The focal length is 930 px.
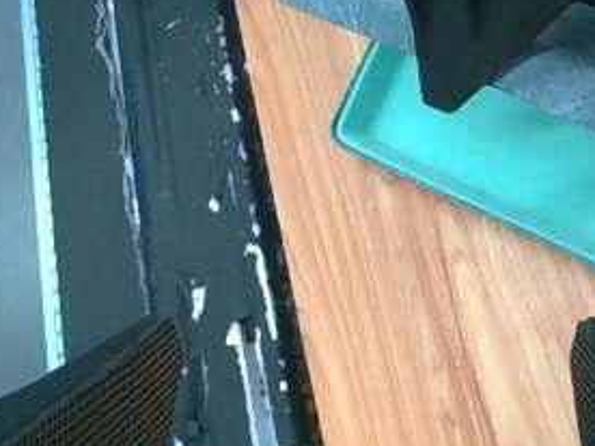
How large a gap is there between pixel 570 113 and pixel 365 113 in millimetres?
131

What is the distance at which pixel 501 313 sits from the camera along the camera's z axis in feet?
1.089

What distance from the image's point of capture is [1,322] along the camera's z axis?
48.3 cm

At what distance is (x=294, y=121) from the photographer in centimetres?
41.2

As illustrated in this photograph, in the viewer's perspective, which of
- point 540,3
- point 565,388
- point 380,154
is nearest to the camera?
point 540,3

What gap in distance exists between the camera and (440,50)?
26.9 centimetres

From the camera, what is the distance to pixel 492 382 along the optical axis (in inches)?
12.90

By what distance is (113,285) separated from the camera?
17.54 inches

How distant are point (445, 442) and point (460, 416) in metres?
0.011

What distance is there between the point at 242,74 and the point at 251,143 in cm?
3.8

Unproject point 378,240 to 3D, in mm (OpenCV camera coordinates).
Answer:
(34, 7, 371)

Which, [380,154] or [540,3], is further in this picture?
[380,154]

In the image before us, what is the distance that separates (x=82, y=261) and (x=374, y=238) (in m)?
0.160

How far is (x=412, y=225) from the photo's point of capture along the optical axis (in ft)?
1.193

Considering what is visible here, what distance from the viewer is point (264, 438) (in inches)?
14.94

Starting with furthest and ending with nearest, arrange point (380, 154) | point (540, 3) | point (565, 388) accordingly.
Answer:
point (380, 154) → point (565, 388) → point (540, 3)

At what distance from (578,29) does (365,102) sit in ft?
0.414

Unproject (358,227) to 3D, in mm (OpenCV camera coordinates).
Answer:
(26, 2, 378)

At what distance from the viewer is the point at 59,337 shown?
457mm

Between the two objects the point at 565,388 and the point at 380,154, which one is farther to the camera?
the point at 380,154

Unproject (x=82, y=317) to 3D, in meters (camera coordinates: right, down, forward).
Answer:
(-0.098, 0.045, 0.451)

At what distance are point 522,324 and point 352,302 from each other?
2.88 inches
